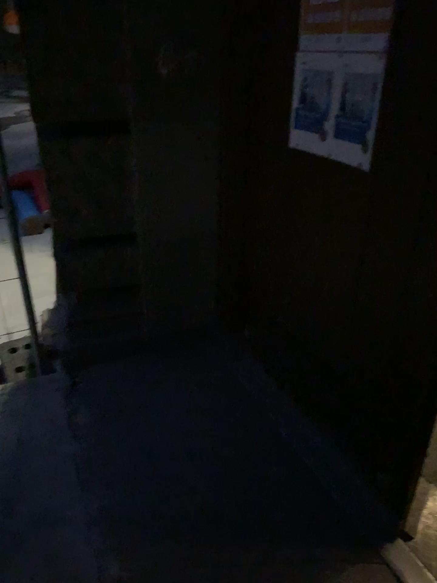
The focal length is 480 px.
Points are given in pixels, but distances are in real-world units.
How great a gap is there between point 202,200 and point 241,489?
125 cm

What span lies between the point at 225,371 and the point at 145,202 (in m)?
0.90

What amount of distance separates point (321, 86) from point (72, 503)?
64.8 inches

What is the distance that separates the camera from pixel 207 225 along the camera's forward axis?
7.60ft

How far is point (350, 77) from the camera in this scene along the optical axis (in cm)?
141

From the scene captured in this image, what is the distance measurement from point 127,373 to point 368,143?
1567 millimetres

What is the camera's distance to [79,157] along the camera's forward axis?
2068 millimetres

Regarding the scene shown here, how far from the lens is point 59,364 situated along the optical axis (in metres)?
2.42

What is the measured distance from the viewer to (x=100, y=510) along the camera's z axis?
167cm

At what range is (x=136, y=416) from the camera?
2094 millimetres

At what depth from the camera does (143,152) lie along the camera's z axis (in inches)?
81.7

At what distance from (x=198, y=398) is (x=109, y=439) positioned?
0.44 m

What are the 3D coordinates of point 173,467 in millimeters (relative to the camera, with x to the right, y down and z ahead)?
(-170, 691, 1839)

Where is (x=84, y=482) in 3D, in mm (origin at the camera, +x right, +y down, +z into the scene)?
(-491, 727, 1779)

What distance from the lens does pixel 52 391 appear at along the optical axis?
2.26 m

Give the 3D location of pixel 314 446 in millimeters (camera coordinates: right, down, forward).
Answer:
(382, 637, 1911)

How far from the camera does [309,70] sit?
160 cm

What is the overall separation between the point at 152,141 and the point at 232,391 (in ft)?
3.85
